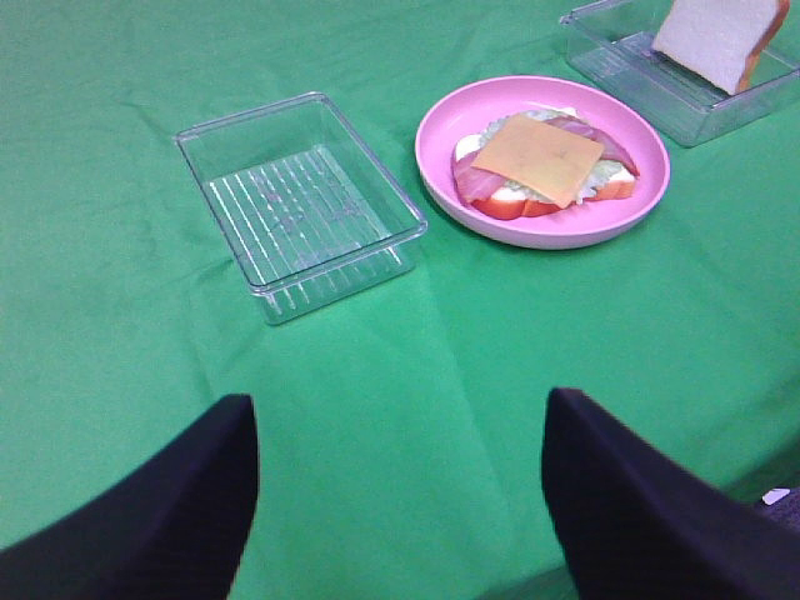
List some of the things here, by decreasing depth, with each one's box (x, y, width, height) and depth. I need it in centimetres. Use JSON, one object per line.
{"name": "bread slice", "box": [652, 0, 138, 95], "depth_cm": 61.1}
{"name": "clear plastic tray", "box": [561, 0, 239, 146], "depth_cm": 60.6}
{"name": "pink plate", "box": [415, 76, 255, 173], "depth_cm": 58.0}
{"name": "ham slice", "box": [545, 115, 94, 61], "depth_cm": 52.7}
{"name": "clear plastic tray", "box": [175, 92, 251, 232], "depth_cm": 50.9}
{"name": "ham slice", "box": [452, 151, 54, 53], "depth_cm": 50.6}
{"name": "cheese slice", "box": [471, 114, 133, 95], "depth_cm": 50.1}

